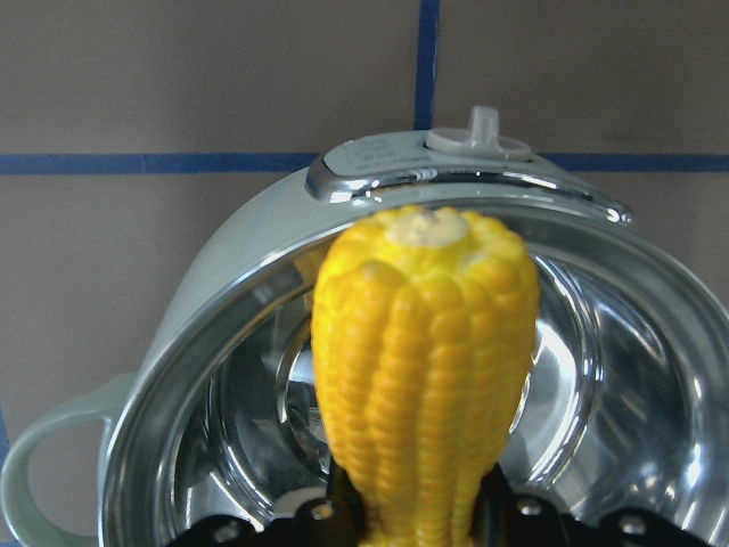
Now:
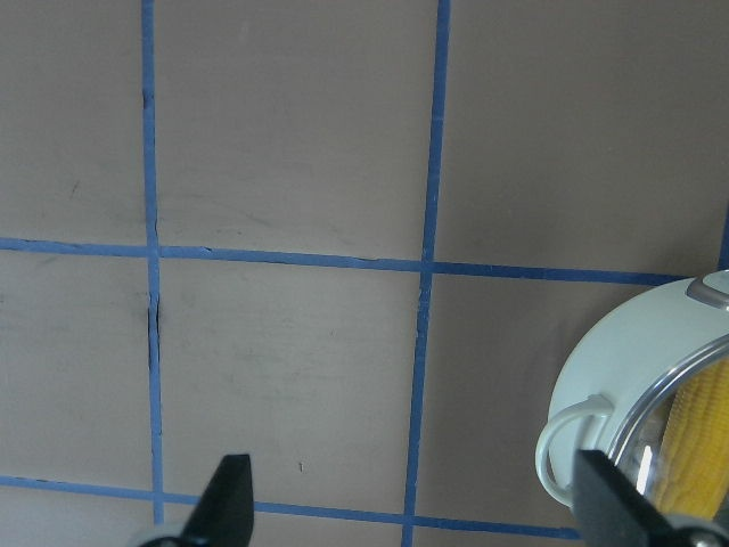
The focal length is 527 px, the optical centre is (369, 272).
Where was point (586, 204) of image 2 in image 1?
[188, 37]
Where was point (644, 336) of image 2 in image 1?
[210, 259]
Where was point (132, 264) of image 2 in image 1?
out of view
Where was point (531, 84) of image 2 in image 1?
out of view
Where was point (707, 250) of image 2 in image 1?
[395, 109]
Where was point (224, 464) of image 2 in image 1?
on the gripper
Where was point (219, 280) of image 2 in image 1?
out of view
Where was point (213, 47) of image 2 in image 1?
out of view
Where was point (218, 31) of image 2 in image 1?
out of view
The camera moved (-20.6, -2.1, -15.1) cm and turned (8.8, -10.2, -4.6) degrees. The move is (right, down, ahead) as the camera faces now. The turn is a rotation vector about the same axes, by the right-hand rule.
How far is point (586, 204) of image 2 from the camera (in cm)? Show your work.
Match in image 1: (188, 37)
Lens distortion: small
With the camera's turn undone = (188, 37) rotated by (-8.8, 10.2, 4.6) degrees = (309, 127)
Disparity in x = 309 - 586 = -277 px
Pixels from centre = 309 - 369 = -60 px
Depth = (focal length * move right - pixels from centre * move ahead) / disparity = (527 * (-20.6) - (-60) * (-15.1)) / (-277) = (-10856.2 - 906) / (-277) = -11762.2 / (-277) = 42.5 cm
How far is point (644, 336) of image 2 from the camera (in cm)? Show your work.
Match in image 1: (210, 259)
Lens distortion: small
With the camera's turn undone = (210, 259) rotated by (-8.8, 10.2, 4.6) degrees = (306, 331)
Disparity in x = 306 - 644 = -338 px
Pixels from centre = 306 - 369 = -63 px
Depth = (focal length * move right - pixels from centre * move ahead) / disparity = (527 * (-20.6) - (-63) * (-15.1)) / (-338) = (-10856.2 - 951.3) / (-338) = -11807.5 / (-338) = 34.9 cm
